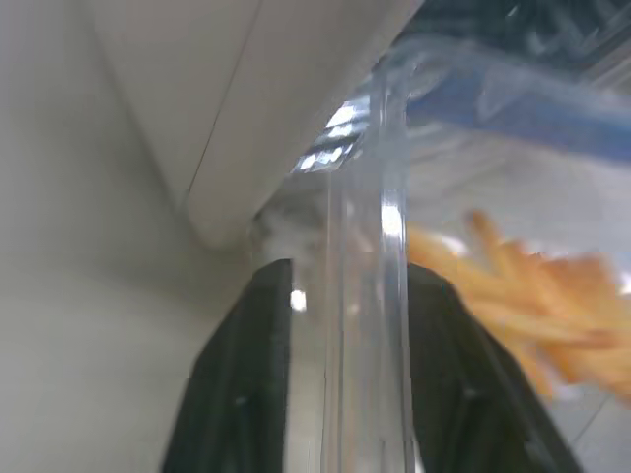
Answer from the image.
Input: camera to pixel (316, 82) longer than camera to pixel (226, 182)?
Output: Nope.
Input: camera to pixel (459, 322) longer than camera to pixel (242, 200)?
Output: Nope.
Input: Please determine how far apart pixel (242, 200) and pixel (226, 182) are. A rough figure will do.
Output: It's about 7 mm.
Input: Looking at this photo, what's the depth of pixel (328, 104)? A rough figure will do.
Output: About 76 mm from the camera.
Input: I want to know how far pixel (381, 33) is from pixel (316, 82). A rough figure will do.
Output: Just about 14 mm.
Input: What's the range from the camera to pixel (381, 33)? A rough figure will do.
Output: Pixel (381, 33) sits about 62 mm away.
